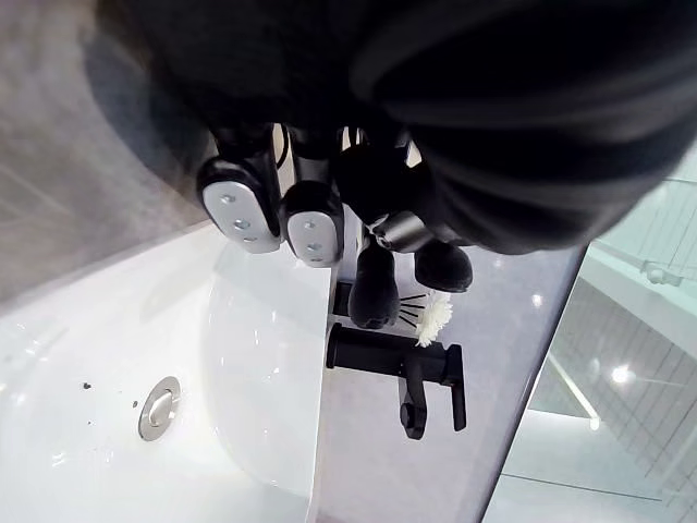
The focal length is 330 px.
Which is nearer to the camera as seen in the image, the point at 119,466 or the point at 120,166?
the point at 120,166

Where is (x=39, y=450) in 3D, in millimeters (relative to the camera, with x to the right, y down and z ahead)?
(-78, 44, 79)

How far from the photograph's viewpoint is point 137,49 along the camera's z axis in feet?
0.213

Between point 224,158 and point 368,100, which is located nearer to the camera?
point 368,100

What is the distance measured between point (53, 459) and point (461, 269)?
0.124 m

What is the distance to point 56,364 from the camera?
73 mm

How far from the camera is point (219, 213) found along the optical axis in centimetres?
9.2

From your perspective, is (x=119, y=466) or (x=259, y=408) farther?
(x=259, y=408)

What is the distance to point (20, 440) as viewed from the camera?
0.074m

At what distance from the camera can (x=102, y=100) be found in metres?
0.061

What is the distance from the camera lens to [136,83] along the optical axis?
0.067 meters

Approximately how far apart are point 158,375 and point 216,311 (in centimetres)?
3.1

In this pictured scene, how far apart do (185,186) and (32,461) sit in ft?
0.254

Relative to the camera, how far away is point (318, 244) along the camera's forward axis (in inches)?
3.94

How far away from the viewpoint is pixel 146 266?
0.298 feet

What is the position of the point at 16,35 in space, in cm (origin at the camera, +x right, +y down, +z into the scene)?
(-4.9, -3.4, 4.6)

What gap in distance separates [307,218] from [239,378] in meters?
0.114

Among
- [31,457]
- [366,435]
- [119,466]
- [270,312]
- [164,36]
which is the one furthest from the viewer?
[366,435]

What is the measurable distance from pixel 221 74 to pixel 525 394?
0.575m

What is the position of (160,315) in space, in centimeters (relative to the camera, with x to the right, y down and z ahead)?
(-6.3, 1.4, 10.5)

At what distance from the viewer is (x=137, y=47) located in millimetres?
65

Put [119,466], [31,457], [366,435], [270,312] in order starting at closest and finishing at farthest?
[31,457], [119,466], [270,312], [366,435]

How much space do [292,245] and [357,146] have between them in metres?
0.035
